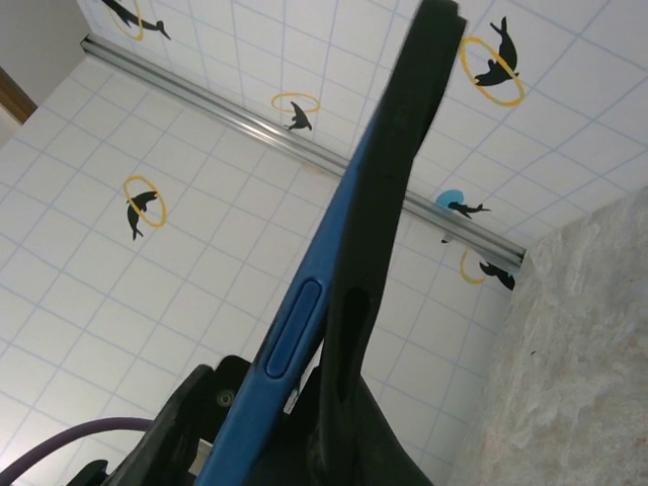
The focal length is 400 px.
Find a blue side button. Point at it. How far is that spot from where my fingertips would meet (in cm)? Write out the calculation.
Where the fingertips would meet: pixel (336, 388), depth ≈ 9.5 cm
Blue side button: pixel (307, 299), depth ≈ 6.5 cm
Ahead = object depth − fingertip depth = 6.5 − 9.5 = -3.0 cm
Right of the fingertips ≈ -0.5 cm
Down from the fingertips ≈ -2.6 cm
Straight-line distance = √(ahead² + right² + down²) = √((-3.0)² + (-0.5)² + (-2.6)²) = 4.0 cm
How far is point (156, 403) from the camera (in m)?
0.631
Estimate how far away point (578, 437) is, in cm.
39.4
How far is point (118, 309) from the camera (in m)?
0.666
